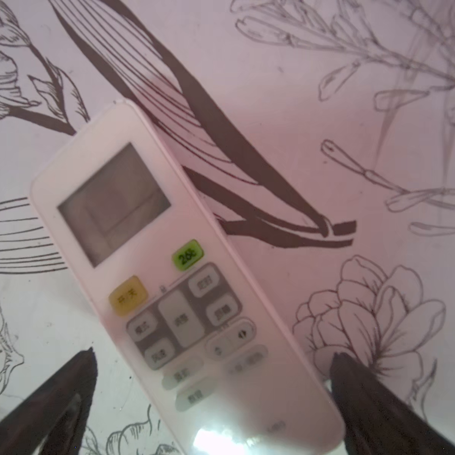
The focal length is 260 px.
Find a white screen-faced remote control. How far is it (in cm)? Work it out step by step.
Location: (176, 276)
Edge pixels: (116, 347), (244, 263)
Span in pixels = √((244 − 116)² + (347 − 263)²) = 153 px
Real span ≈ 5.4 cm
Depth = focal length × real span ÷ span in pixels = 260 × 5.4 ÷ 153 = 9.2 cm
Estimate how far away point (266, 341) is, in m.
0.082
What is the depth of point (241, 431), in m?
0.084
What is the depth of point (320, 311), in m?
0.097
